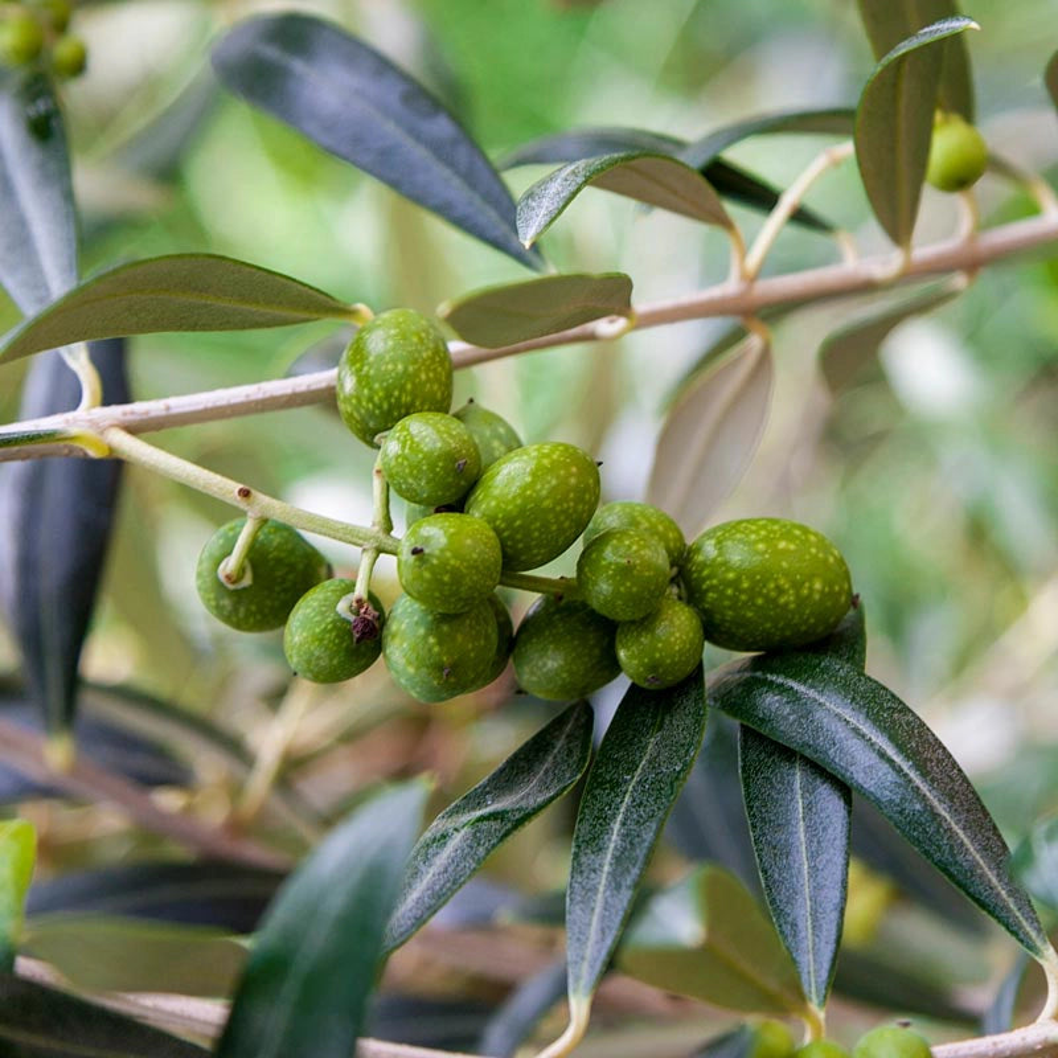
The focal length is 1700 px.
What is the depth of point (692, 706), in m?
0.198
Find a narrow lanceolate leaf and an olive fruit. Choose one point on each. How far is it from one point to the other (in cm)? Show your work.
Narrow lanceolate leaf: at (884, 769), depth ≈ 18.8 cm
Olive fruit: at (766, 583), depth ≈ 19.6 cm
Offset in the image plane ≈ 2.3 cm
Depth offset = 19.6 - 18.8 = 0.8 cm
Total distance = √(offset in the image plane² + depth offset²) = √(2.3² + 0.8²) = 2.4 cm
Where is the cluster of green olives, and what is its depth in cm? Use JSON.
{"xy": [500, 542], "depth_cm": 19.1}
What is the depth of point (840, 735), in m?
0.190
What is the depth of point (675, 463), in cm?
26.5
